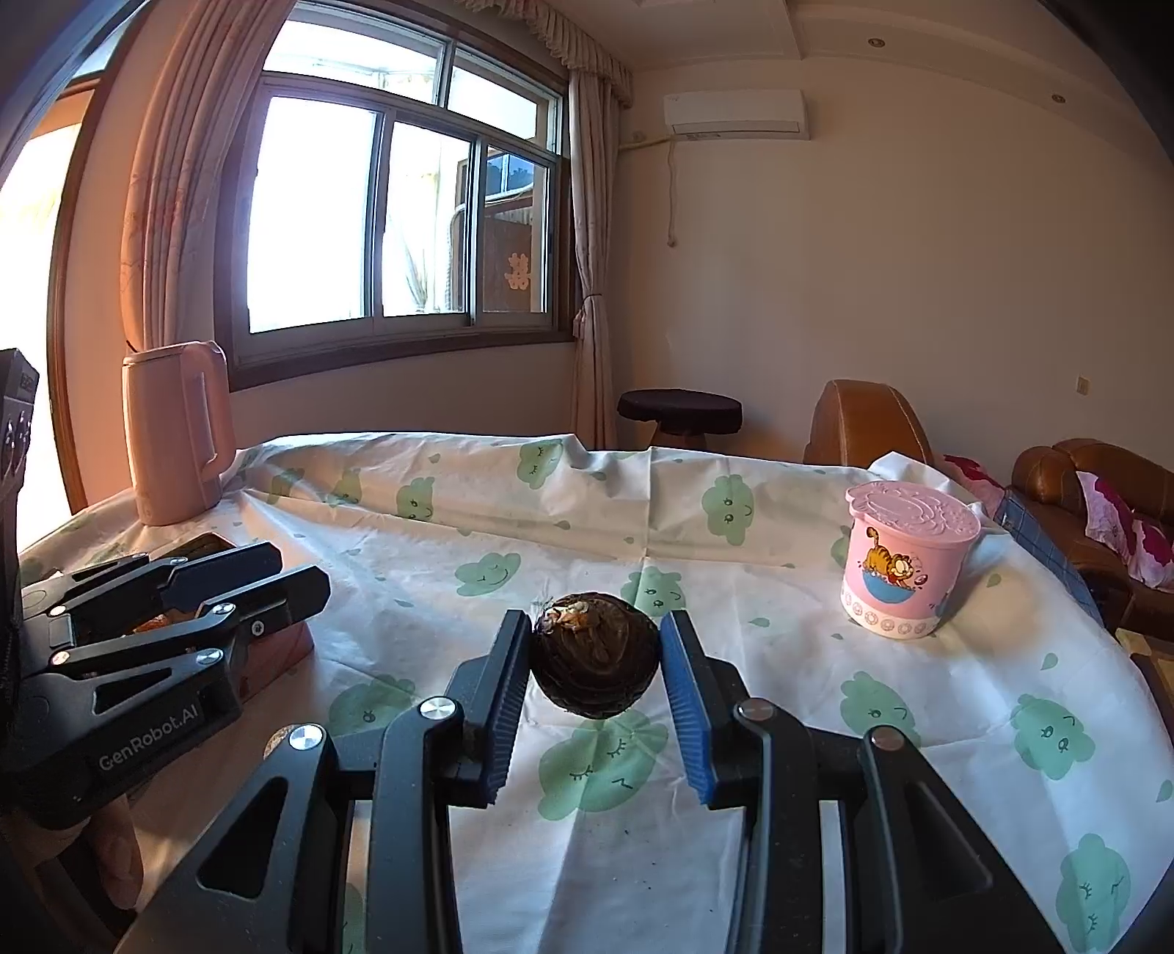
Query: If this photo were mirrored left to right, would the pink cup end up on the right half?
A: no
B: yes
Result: A
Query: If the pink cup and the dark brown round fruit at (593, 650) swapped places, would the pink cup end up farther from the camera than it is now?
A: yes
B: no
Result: B
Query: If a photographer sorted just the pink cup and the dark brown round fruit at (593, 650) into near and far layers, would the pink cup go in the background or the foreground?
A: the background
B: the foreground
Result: A
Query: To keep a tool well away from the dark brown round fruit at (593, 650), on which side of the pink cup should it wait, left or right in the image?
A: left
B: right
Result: B
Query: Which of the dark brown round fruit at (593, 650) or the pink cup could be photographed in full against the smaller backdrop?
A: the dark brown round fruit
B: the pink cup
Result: A
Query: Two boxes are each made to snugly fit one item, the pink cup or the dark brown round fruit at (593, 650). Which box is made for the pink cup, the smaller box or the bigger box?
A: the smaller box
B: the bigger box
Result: B
